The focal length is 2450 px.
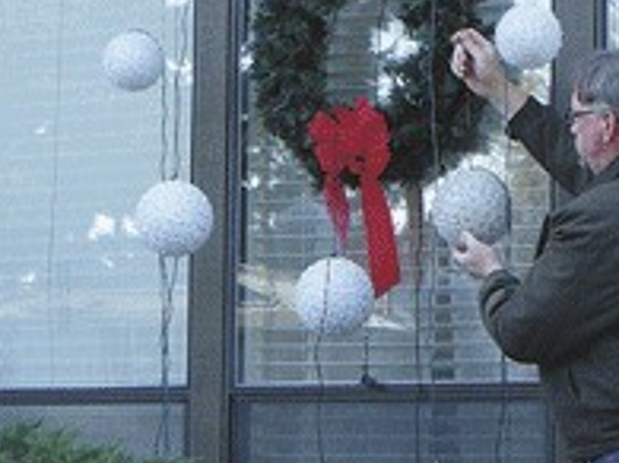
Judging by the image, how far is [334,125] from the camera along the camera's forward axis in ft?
20.6

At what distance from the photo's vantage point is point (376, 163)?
6.28 m

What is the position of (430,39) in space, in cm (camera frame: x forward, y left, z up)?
(627, -31, 49)

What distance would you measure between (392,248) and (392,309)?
0.63 ft

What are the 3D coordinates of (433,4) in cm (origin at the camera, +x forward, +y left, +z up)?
(627, -32, 58)

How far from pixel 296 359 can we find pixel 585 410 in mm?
1691

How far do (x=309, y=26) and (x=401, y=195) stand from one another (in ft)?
1.66

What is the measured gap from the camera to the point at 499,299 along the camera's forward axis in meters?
5.01

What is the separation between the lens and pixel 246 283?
6625 millimetres

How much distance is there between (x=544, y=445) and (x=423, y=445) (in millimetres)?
351

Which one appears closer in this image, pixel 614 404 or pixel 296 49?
pixel 614 404

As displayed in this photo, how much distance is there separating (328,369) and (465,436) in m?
0.44

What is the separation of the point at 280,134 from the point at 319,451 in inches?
33.1

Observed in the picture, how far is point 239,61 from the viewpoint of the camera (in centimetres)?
668

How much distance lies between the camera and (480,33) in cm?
618

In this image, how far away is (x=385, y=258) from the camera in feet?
20.6

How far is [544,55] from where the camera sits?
18.9ft

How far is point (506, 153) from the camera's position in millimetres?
6244

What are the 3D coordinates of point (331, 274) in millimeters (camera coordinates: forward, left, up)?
(5933, -54, -103)
